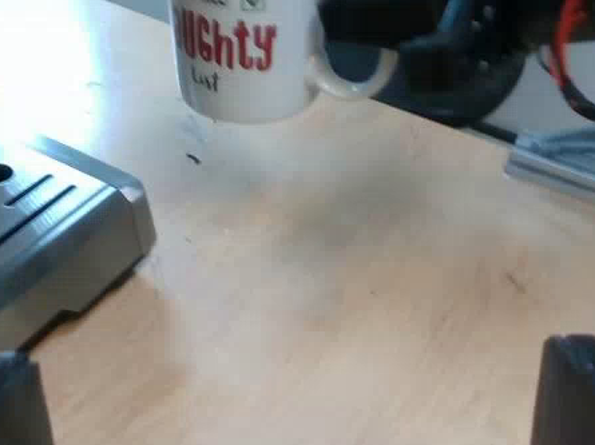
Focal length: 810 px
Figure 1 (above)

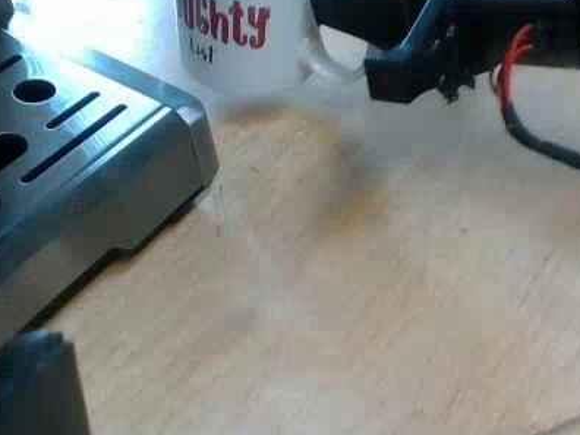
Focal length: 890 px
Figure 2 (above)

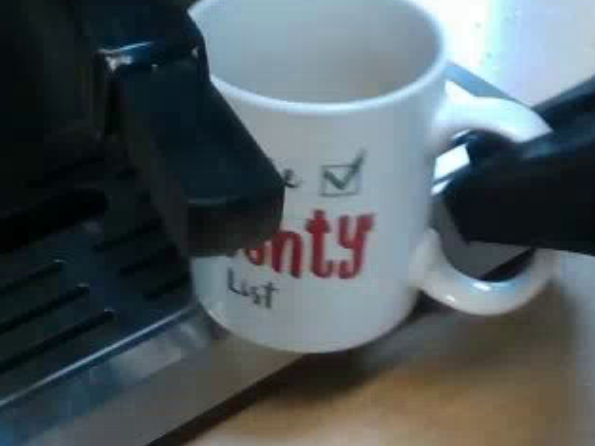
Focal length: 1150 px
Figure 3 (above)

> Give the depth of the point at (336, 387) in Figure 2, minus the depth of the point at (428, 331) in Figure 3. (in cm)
-8.4
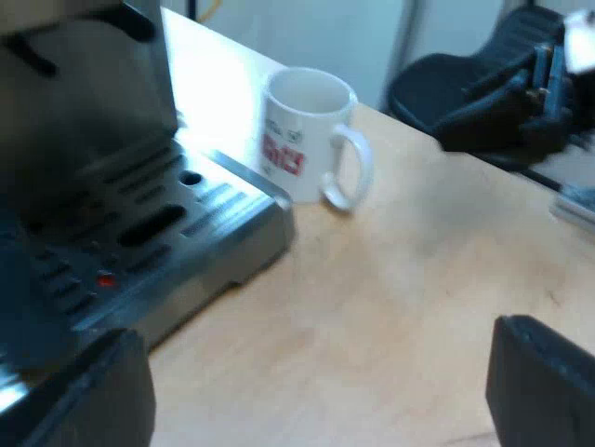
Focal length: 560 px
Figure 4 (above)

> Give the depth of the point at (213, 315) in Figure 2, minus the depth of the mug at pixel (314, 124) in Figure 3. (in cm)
9.2
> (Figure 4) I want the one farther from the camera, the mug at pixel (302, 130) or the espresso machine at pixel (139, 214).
mug
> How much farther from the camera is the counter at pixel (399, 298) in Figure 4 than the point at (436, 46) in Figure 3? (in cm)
10.5
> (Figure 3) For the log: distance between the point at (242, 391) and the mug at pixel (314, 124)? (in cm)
15.1
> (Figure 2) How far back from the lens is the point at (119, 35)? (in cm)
55.9
